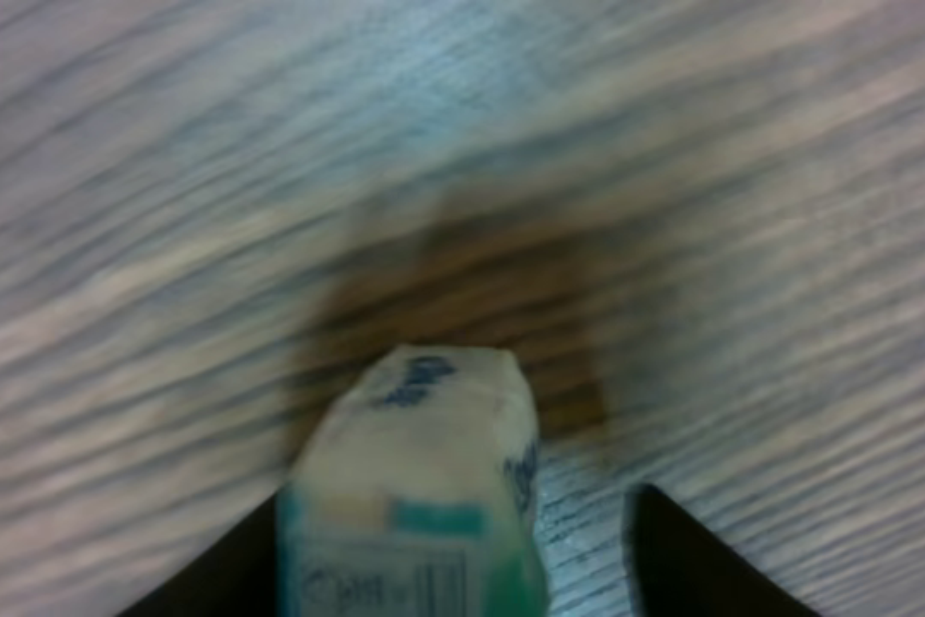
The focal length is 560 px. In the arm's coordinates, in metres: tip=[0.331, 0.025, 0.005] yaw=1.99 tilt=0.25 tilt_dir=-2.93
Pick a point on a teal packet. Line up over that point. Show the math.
Teal packet: at (408, 496)
Going straight down, the gripper lands at: (484, 475)
Offset right in the picture ≈ -0.010 m
Offset up in the picture ≈ 0.021 m (measured in the arm's xy plane; from this camera angle, the point appears below the landing spot)
Picture right, in the arm's axes = (cos(yaw), sin(yaw)) = (cos(1.99), sin(1.99)) = (-0.407, 0.913)
Picture up, in the arm's axes = (-sin(yaw), cos(yaw)) = (-0.913, -0.407)
Move = offset right · picture right + offset up · picture up = -0.010 · (-0.407, 0.913) + 0.021 · (-0.913, -0.407) = (-0.015, -0.018) m
New position = tip + move = (0.331, 0.025) + (-0.015, -0.018) = (0.316, 0.007) m
Distance to move = √((-0.015)² + (-0.018)²) = 0.023 m
Lined up before the move (within 0.02 m)? 0.023 ≥ 0.02, so no
